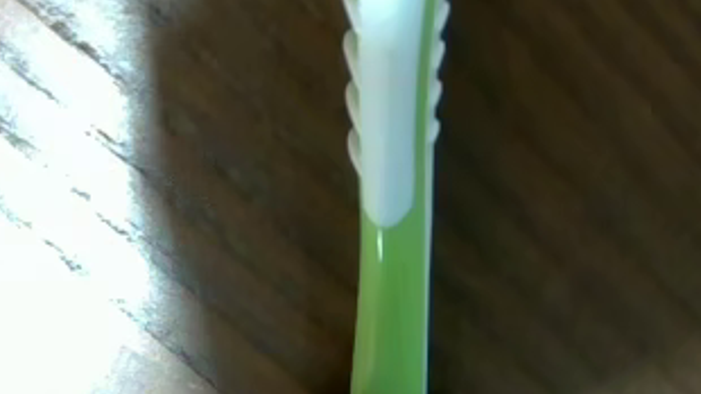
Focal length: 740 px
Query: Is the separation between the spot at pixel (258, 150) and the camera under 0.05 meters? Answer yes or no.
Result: no
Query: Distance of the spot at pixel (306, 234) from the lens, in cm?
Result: 8.6 centimeters
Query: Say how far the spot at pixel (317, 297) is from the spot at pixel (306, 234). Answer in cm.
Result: 0.9 centimeters
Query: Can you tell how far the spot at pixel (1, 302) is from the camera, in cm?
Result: 9.0 centimeters
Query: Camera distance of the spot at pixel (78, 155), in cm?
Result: 8.2 centimeters
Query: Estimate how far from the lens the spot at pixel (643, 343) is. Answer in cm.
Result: 9.3 centimeters
